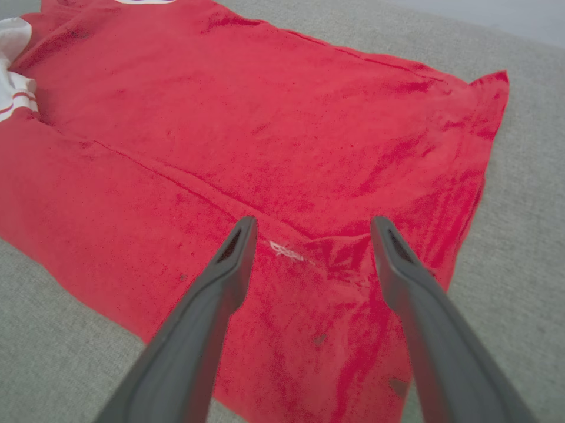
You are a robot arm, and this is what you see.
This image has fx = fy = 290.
> Find out if the garment at pixel [264, 106] is farther than 10 centimeters from the camera
Return a boolean.
True
> For this image, determine the depth of the surface at [537, 84]. Use a full sentence.
The picture puts the surface at [537, 84] at a depth of 19.6 centimeters.
> camera to the surface at [263, 257] distance pls
Use a full sentence.
The scene depth at the surface at [263, 257] is 15.3 centimeters.
> What distance separates the surface at [0, 341] from the camera? Use a full sentence.
Looking through the camera, the surface at [0, 341] is about 16.5 centimeters away.
> Distance of the surface at [127, 299] from the lens? Use a full sentence.
The depth of the surface at [127, 299] is 15.7 centimeters.
